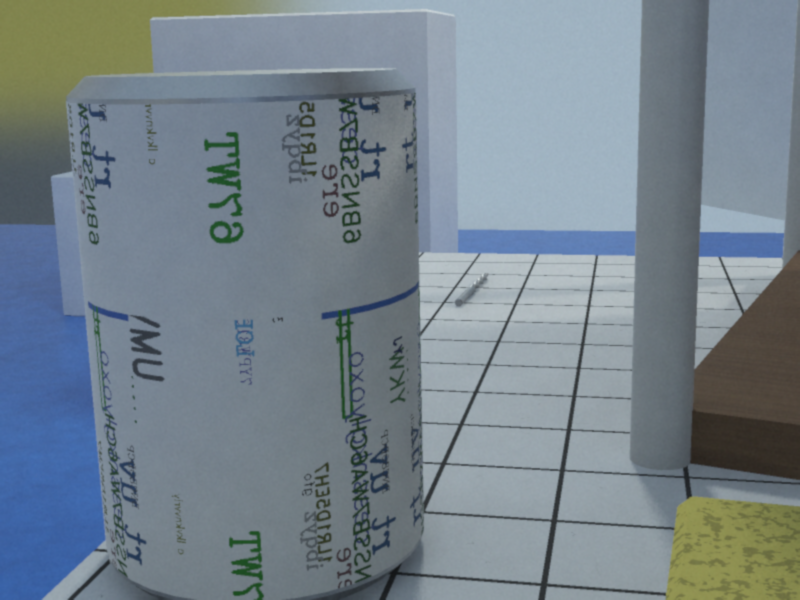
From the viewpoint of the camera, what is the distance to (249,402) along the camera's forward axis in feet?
0.69

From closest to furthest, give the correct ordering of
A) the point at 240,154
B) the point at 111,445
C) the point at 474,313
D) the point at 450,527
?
the point at 240,154
the point at 111,445
the point at 450,527
the point at 474,313

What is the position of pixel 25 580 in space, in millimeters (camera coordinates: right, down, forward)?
(-575, 431, 1652)

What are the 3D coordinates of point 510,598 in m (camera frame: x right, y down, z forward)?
(0.023, 0.063, 0.228)

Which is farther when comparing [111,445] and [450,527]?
[450,527]

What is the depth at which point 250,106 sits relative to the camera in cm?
19.7

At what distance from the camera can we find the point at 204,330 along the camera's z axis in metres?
0.21

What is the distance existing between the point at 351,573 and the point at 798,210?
1.229 ft

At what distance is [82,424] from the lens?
2.36m

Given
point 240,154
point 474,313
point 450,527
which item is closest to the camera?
point 240,154

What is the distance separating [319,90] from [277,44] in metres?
1.86

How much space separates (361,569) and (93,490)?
6.156ft

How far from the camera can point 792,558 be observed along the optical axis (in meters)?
0.17

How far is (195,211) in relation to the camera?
201 millimetres

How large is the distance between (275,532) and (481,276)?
1.113ft

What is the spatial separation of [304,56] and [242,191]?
185.1 centimetres

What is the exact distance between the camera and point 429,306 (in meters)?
0.49

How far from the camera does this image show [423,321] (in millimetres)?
466

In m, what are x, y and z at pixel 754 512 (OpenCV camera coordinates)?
(0.060, 0.036, 0.183)

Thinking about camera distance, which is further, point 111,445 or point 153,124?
point 111,445

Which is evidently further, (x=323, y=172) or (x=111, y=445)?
(x=111, y=445)

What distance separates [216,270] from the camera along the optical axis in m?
0.20

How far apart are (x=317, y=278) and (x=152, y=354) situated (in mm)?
36
